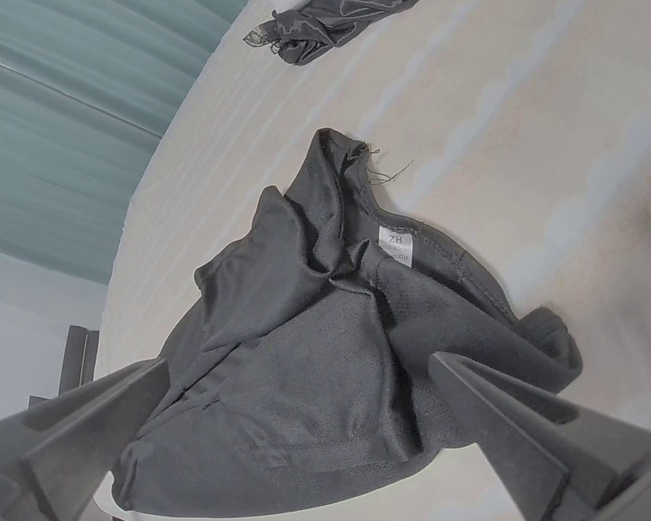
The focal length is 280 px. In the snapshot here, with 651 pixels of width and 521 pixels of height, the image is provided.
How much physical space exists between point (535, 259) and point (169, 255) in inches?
20.32

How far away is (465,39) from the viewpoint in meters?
0.153

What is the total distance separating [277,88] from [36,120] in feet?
6.042

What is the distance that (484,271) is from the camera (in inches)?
4.74

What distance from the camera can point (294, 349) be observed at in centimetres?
17.9

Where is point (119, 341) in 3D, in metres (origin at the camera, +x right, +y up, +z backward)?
(-0.513, -0.224, -0.611)

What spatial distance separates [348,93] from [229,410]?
28.3 cm

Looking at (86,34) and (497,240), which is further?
(86,34)

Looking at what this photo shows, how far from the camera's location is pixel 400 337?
0.132 meters

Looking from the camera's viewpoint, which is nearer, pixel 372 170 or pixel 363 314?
pixel 363 314

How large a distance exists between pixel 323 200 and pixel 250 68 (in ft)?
1.450

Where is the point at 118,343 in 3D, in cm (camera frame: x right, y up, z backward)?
(-52.7, -23.3, -62.1)

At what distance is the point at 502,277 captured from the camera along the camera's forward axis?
0.119 m

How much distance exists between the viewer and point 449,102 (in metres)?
0.156

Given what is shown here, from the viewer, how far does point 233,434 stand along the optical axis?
19.9 cm

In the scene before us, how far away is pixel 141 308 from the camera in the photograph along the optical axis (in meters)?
0.530

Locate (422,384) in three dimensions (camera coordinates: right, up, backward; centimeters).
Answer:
(4.3, -5.4, -12.0)

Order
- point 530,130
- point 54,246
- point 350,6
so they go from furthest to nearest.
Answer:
point 54,246
point 350,6
point 530,130

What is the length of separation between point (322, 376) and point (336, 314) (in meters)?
0.036

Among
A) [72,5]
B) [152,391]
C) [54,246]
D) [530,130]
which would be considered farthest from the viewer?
[54,246]

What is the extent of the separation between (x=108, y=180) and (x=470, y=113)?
2099 millimetres

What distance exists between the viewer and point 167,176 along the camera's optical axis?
27.94 inches

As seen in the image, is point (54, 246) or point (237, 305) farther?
point (54, 246)
